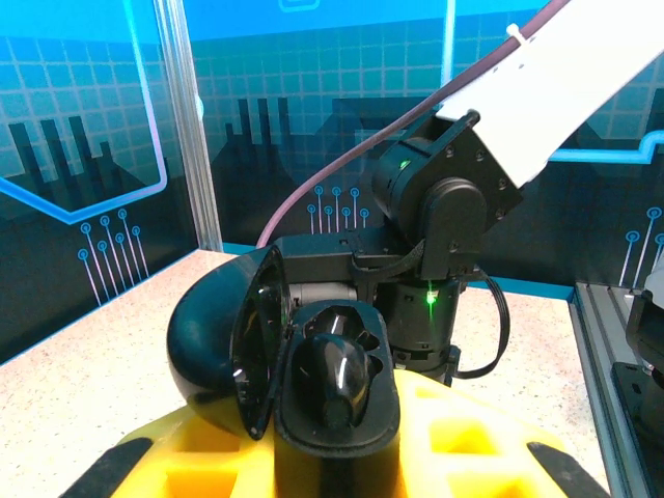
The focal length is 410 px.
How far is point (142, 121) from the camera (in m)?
0.73
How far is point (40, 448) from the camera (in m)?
0.41
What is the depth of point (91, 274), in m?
0.67
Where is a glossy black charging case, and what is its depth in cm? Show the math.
Position in the image: (309, 365)
Opposite edges: (182, 297), (396, 430)
Size in the image = √((396 − 182)² + (430 − 297)²) = 252 px
Real size ≈ 4.1 cm
Depth = focal length × real size / size in the image = 410 × 4.1 / 252 = 6.7 cm
